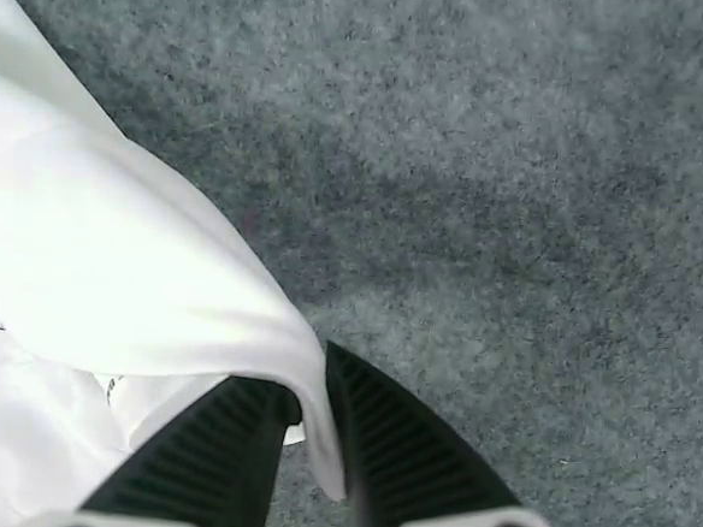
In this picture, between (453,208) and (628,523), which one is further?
(628,523)

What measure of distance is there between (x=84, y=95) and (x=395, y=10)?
0.372 ft

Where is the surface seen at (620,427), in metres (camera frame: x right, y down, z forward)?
(0.125, 0.076, 0.253)

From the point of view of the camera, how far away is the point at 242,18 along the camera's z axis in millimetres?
194

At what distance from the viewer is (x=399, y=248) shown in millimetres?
221

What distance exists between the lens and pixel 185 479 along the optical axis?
86 millimetres

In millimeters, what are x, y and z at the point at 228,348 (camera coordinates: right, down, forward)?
(-29, 20, 128)

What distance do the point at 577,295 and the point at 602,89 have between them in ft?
0.277

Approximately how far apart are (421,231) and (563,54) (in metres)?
0.086

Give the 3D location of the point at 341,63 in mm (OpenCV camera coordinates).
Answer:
(-4, -74, 201)

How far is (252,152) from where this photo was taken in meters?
0.205

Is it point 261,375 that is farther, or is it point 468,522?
point 261,375

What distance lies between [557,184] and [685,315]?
8.8 cm

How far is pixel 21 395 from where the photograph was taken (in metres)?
0.203

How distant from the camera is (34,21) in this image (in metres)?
0.187

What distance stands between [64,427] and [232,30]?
0.160 meters

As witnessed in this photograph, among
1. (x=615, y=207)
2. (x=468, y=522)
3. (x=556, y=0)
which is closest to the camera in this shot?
(x=468, y=522)

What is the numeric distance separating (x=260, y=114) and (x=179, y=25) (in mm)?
40

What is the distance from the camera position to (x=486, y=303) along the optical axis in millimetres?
231

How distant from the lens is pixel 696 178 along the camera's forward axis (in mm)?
227

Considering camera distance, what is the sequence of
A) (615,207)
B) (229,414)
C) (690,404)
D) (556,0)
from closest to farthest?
(229,414)
(556,0)
(615,207)
(690,404)

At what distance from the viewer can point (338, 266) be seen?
0.220m

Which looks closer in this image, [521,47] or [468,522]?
[468,522]
